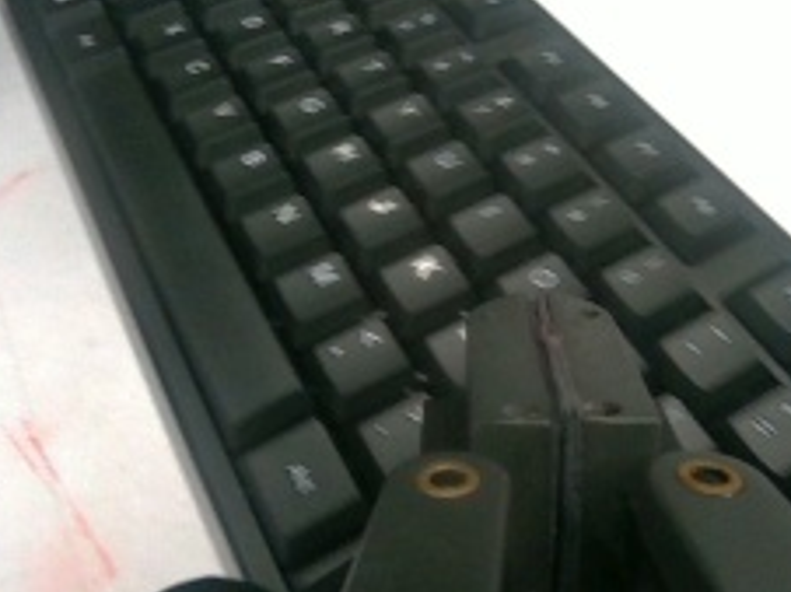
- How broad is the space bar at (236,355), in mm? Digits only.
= 16
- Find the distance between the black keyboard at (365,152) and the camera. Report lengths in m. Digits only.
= 0.17
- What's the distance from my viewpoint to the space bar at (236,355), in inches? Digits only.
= 6
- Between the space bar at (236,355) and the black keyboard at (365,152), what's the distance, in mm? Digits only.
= 56
